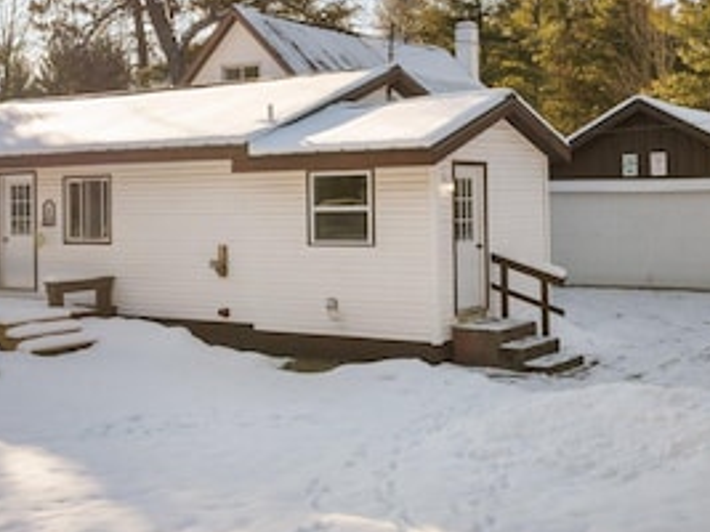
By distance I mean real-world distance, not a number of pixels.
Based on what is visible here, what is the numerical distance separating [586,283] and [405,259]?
12112mm

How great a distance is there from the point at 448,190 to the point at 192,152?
12.6 ft

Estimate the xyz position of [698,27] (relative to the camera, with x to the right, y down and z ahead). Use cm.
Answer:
(1247, -872, 3539)

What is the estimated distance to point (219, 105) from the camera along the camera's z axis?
54.9 feet

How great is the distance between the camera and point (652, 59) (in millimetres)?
41224

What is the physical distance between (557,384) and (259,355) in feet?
13.9

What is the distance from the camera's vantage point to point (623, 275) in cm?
2382

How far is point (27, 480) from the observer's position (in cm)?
800

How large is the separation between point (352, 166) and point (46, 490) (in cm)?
665

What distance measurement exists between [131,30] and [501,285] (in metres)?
27.0

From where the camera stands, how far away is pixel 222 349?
14.0 meters

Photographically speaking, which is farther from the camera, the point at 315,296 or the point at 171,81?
the point at 171,81

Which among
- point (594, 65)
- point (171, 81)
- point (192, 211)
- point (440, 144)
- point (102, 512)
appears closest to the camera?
point (102, 512)

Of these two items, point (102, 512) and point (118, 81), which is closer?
point (102, 512)

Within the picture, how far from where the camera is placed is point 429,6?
4647 cm

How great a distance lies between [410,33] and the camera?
4549 cm

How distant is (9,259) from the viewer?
17018mm

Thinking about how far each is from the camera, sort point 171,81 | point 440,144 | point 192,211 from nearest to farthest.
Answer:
point 440,144 → point 192,211 → point 171,81

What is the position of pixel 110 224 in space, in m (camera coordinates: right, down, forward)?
(-4.00, -0.69, 15.77)

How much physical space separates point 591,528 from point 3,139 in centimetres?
1369

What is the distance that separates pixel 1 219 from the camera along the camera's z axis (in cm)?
1708

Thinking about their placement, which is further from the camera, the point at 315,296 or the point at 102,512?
the point at 315,296

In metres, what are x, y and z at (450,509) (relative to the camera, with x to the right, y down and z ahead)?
(0.69, 1.76, 7.34)
